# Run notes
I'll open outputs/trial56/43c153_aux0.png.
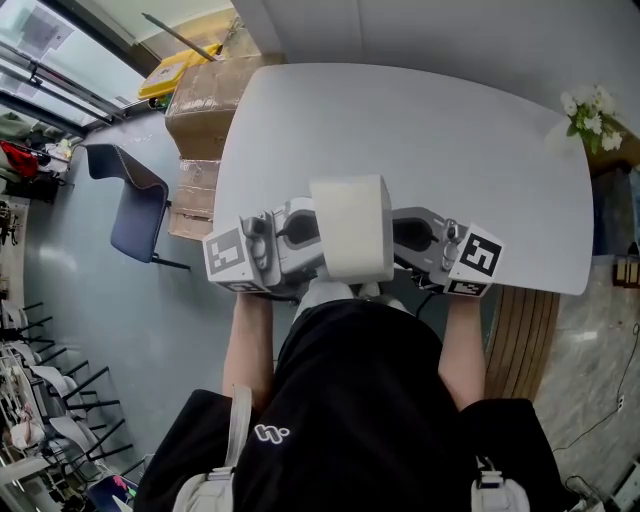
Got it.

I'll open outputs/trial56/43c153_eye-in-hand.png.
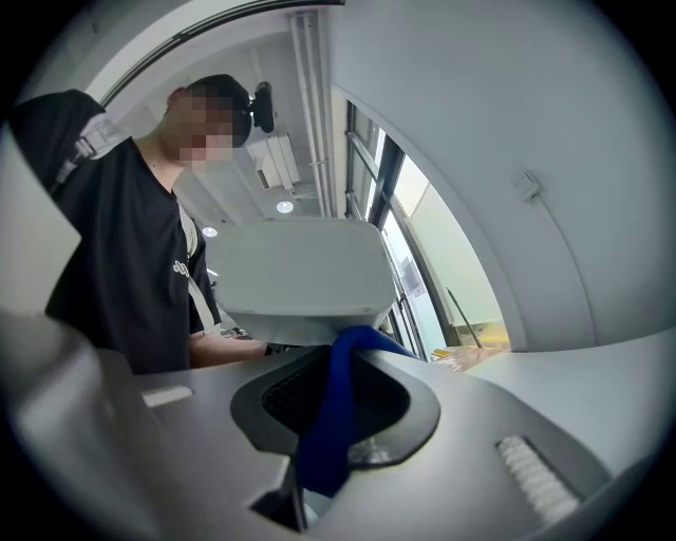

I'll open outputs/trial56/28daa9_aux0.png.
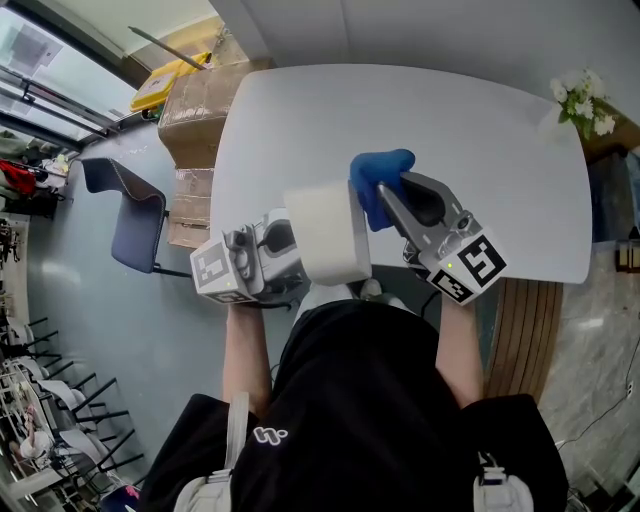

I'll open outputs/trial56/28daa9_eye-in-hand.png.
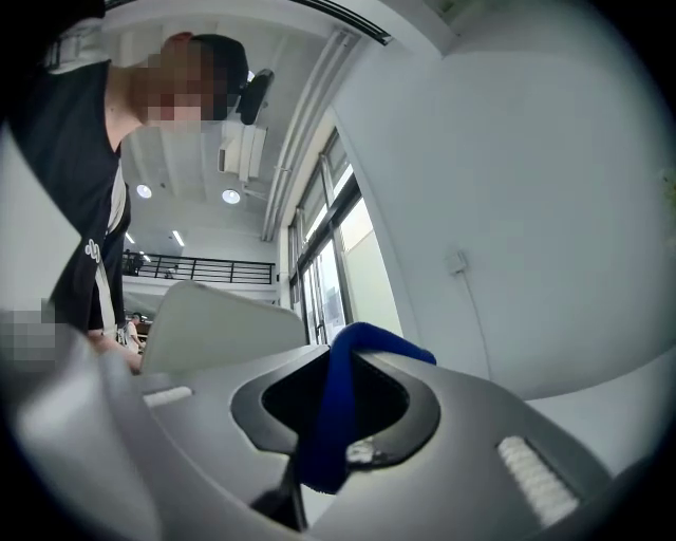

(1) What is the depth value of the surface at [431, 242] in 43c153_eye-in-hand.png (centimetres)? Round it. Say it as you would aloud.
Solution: one hundred forty-three centimetres
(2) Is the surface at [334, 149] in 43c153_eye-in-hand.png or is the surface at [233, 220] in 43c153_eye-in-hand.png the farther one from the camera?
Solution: the surface at [233, 220] in 43c153_eye-in-hand.png
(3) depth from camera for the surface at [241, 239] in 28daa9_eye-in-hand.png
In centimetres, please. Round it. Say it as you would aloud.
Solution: four hundred eighty centimetres
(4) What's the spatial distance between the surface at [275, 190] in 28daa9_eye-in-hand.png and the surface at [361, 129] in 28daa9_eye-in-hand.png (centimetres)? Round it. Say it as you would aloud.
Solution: three hundred thirty-nine centimetres
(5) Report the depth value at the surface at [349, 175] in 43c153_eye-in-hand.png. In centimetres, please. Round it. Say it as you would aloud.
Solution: three hundred sixty-nine centimetres
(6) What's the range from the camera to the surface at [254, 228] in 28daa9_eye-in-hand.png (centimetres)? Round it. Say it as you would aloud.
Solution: five hundred fifteen centimetres
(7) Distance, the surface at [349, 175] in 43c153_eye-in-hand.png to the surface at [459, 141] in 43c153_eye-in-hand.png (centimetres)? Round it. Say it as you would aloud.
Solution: three hundred sixty-seven centimetres
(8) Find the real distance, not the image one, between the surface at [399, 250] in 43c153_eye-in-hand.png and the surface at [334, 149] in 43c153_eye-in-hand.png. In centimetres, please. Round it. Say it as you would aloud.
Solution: two hundred sixty-two centimetres
